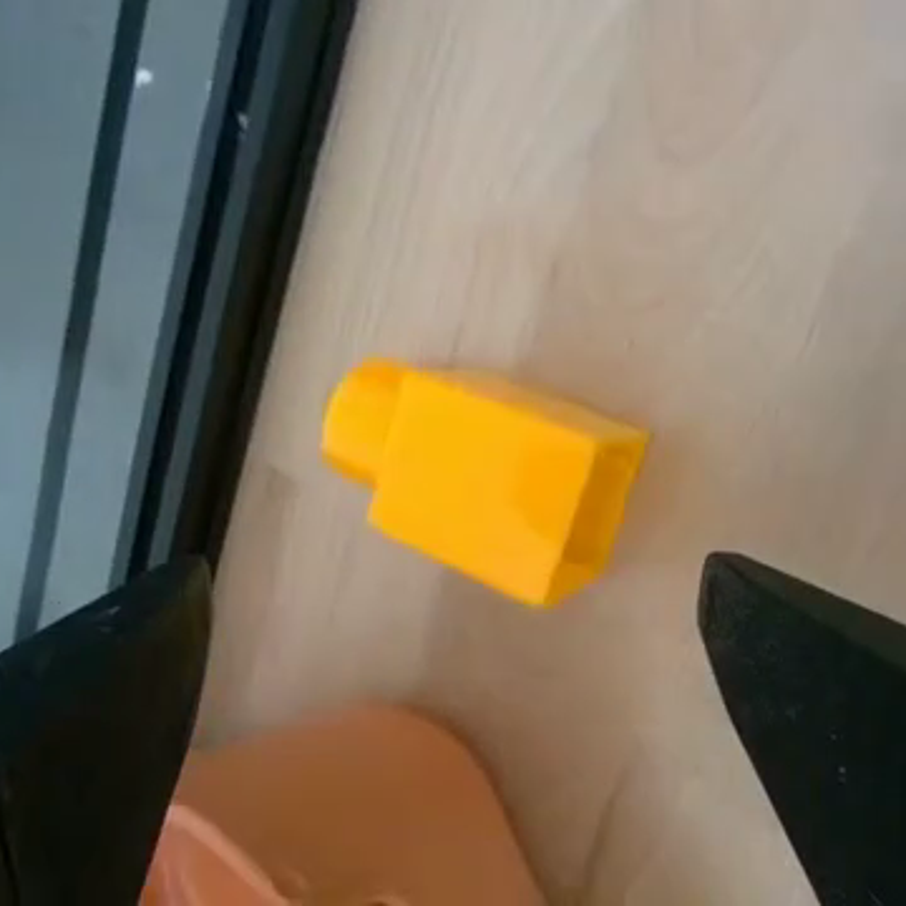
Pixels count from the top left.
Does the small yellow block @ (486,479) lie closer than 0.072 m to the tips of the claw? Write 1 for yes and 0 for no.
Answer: 1
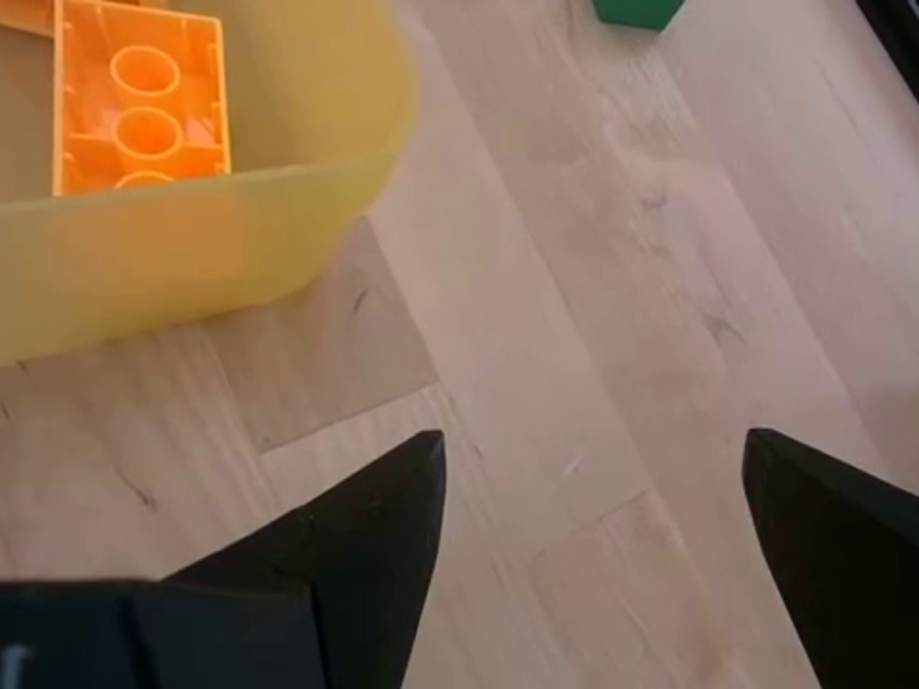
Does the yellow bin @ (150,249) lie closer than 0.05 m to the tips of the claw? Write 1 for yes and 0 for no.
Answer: 0
